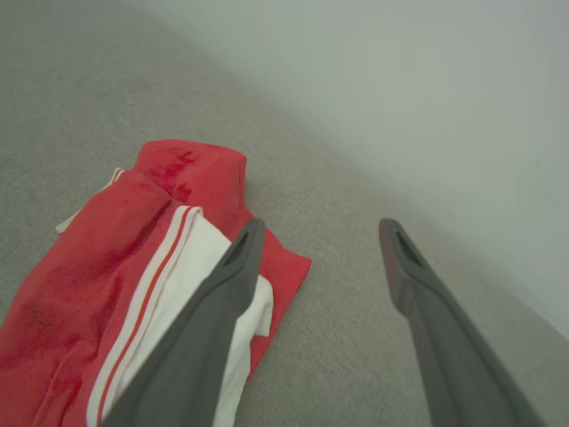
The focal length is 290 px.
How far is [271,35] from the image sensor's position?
19.72 inches

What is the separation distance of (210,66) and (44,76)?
0.20 m

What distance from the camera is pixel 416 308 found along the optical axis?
0.238 ft

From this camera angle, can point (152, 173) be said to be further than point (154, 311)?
Yes

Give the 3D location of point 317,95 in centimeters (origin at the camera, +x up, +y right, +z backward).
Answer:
(21.1, 6.0, -51.1)

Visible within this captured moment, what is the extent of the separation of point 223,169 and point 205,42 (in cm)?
48.5

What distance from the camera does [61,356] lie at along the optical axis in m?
0.18

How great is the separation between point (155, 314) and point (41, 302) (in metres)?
0.06

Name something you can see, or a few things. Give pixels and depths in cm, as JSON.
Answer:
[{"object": "white sleeve", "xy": [195, 255], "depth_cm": 19.0}]

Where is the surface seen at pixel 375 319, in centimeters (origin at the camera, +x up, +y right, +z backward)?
(-10.1, 8.6, -26.6)

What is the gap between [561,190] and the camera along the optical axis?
0.35 m

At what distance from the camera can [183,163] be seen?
256 millimetres

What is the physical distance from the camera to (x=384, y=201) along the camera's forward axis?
374mm

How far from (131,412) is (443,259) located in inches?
14.46

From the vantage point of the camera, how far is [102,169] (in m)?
0.29

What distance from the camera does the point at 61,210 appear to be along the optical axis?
25.6 cm

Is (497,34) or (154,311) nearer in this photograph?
(154,311)

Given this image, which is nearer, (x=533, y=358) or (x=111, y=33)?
(x=533, y=358)
